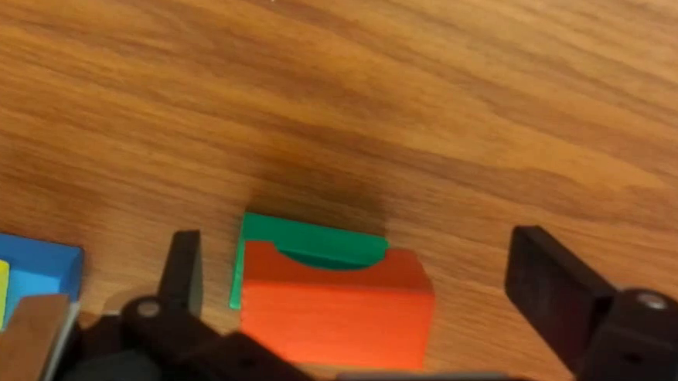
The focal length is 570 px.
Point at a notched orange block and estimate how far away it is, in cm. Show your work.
Location: (332, 318)
Edge pixels: (242, 299), (433, 311)
Apparent size = sqrt((433 - 242)^2 + (311 - 299)^2) = 191 px
Physical size: about 6.3 cm
Distance from the camera = focal length * physical size / apparent size = 570 * 6.3 / 191 = 18.8 cm
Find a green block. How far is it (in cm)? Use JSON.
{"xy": [325, 248], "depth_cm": 21.4}
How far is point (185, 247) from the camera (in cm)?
14.1
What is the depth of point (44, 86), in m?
0.219
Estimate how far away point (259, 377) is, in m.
0.087
